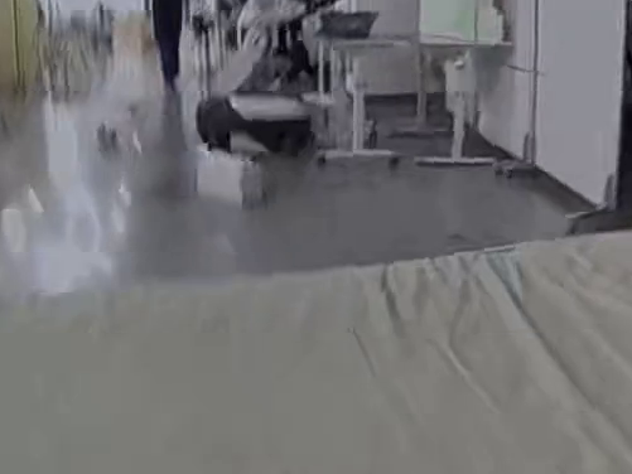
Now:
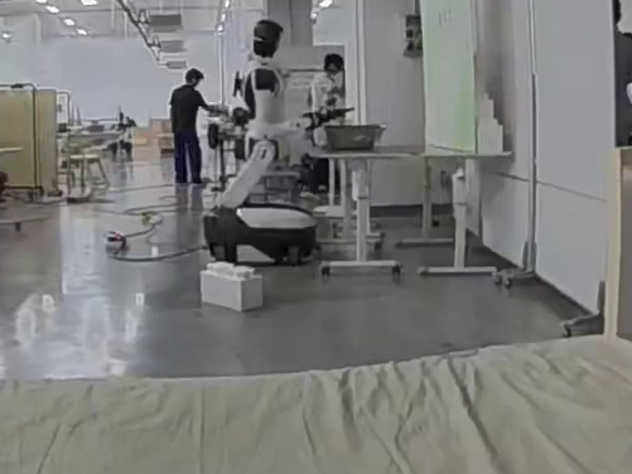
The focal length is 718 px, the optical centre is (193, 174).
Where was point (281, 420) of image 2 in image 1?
[325, 327]
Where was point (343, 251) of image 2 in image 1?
[338, 141]
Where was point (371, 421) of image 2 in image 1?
[421, 325]
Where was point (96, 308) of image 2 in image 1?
[83, 204]
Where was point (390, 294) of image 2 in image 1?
[388, 185]
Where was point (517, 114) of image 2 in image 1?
[518, 3]
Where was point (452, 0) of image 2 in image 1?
out of view
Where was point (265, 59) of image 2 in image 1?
out of view
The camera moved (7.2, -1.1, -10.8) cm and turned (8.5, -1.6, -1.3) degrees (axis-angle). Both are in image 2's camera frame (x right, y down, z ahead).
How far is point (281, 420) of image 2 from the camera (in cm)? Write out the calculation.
In image 1: (325, 327)
Lens distortion: too large to triangulate
Depth ~ 105.1 cm
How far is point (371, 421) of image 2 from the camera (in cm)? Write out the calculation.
In image 1: (421, 325)
Lens distortion: too large to triangulate
Depth ~ 102.3 cm
